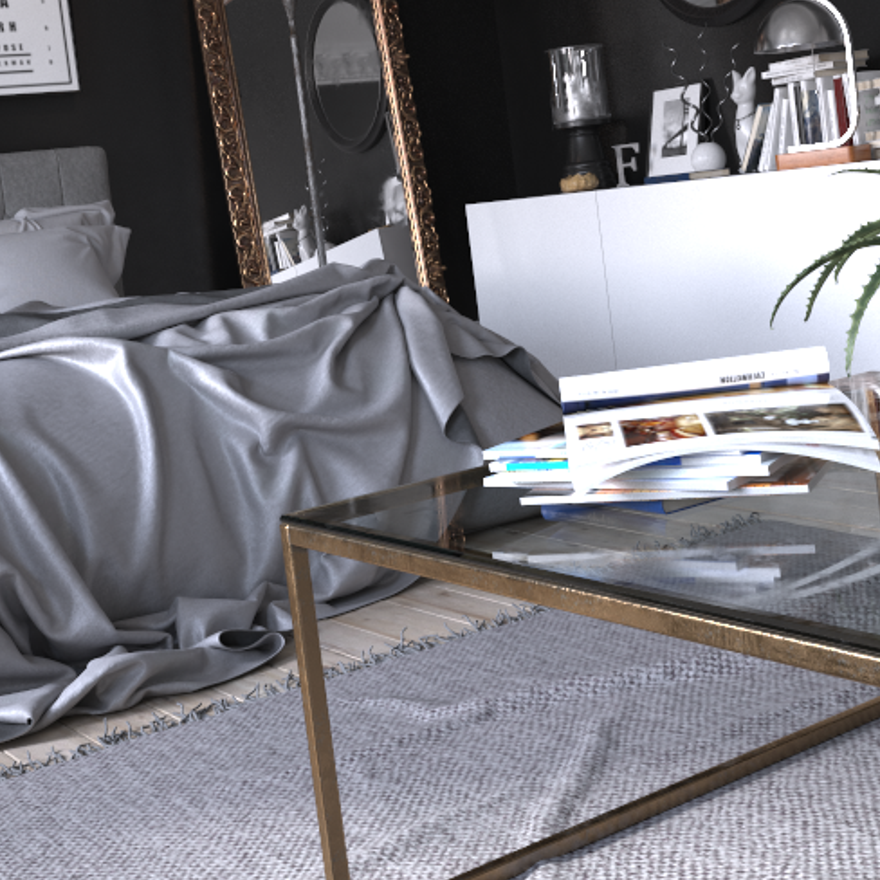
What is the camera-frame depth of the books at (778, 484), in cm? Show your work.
Edge pixels: (526, 496), (814, 478)
Physical size across the view ≈ 32.7 cm
Size in pixels = sqrt((814 - 526)^2 + (496 - 478)^2) = 289 px
Focal length ≈ 1600 px
Depth = focal length * physical size / size in pixels = 1600 * 32.7 / 289 = 181.0 cm
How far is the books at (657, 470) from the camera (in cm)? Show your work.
Edge pixels: (489, 474), (777, 462)
Physical size across the view ≈ 32.9 cm
Size in pixels = sqrt((777 - 489)^2 + (474 - 462)^2) = 288 px
Depth = focal length * physical size / size in pixels = 1600 * 32.9 / 288 = 182.8 cm
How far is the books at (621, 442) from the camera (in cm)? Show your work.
Edge pixels: (484, 452), (749, 433)
Physical size across the view ≈ 30.8 cm
Size in pixels = sqrt((749 - 484)^2 + (452 - 433)^2) = 266 px
Depth = focal length * physical size / size in pixels = 1600 * 30.8 / 266 = 185.3 cm
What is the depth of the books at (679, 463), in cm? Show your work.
Edge pixels: (491, 463), (771, 463)
Physical size across the view ≈ 32.2 cm
Size in pixels = 771 - 491 = 280 px
Depth = focal length * physical size / size in pixels = 1600 * 32.2 / 280 = 184.0 cm
